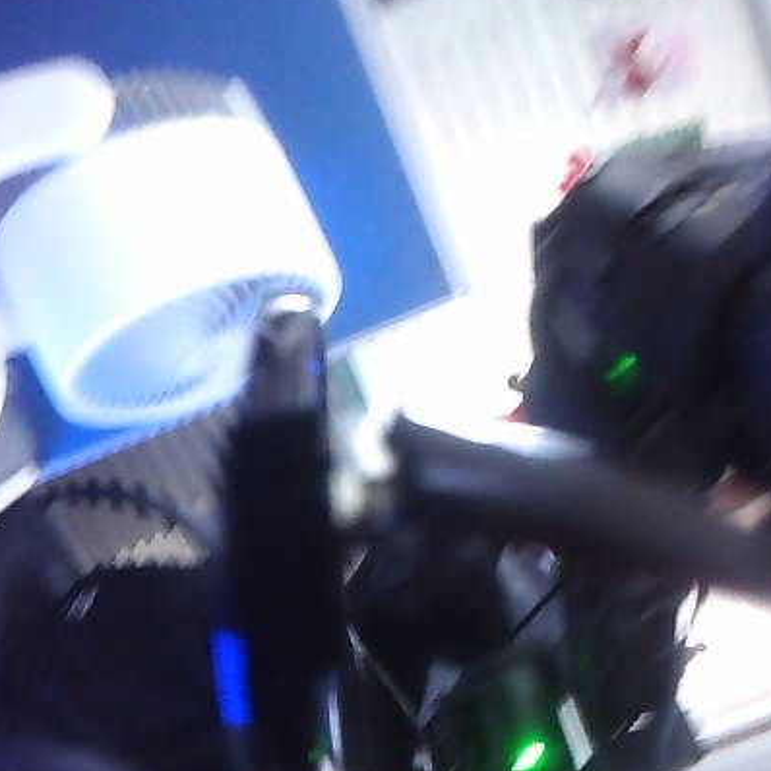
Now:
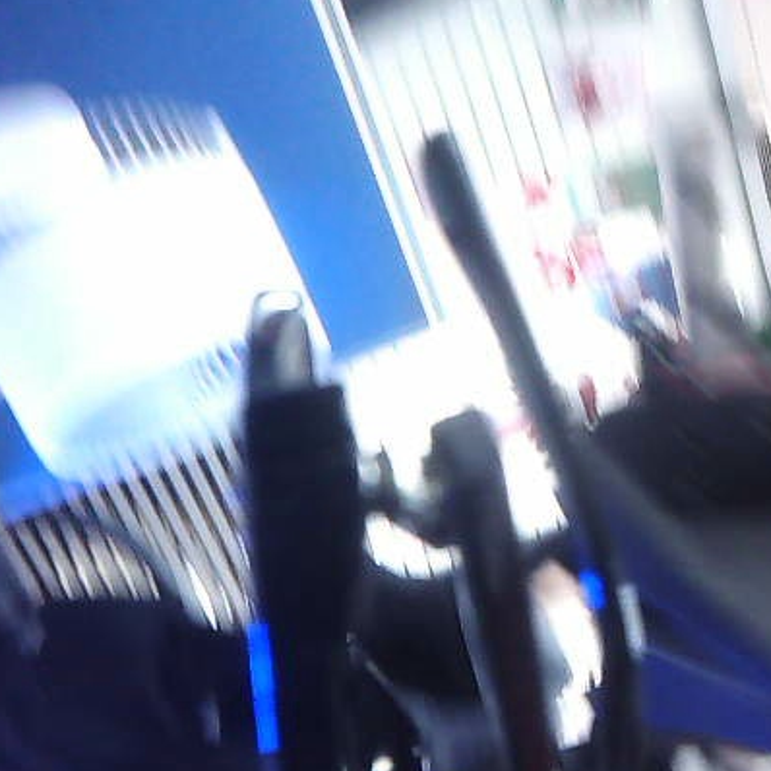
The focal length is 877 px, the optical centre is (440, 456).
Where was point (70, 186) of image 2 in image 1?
[86, 142]
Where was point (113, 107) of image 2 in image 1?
[139, 74]
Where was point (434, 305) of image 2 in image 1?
[458, 276]
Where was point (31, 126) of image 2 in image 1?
[50, 85]
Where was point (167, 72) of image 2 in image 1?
[195, 45]
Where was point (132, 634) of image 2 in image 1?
[177, 605]
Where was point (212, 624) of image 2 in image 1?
hidden
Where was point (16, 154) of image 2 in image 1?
[35, 111]
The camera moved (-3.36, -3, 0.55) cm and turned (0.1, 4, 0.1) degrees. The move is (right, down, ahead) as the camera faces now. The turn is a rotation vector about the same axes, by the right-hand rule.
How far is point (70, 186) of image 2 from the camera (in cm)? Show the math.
Match in image 1: (86, 142)
Lens distortion: small
Corrected for the turn = (86, 142) rotated by (-0.1, -4, -0.1) degrees = (12, 135)
Parallax in x = 12 - 70 = -58 px
Pixels from centre = 12 - 440 = -428 px
Depth = (focal length * move right - pixels from centre * move ahead) / parallax = (877 * (-3.36) - (-428) * 0.55) / (-58) = (-2946.72 - (-235.4)) / (-58) = -2711.32 / (-58) = 46.7 cm
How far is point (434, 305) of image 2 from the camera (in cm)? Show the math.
Match in image 1: (458, 276)
Lens distortion: small
Corrected for the turn = (458, 276) rotated by (-0.1, -4, -0.1) degrees = (396, 277)
Parallax in x = 396 - 434 = -38 px
Pixels from centre = 396 - 440 = -44 px
Depth = (focal length * move right - pixels from centre * move ahead) / parallax = (877 * (-3.36) - (-44) * 0.55) / (-38) = (-2946.72 - (-24.2)) / (-38) = -2922.52 / (-38) = 76.9 cm
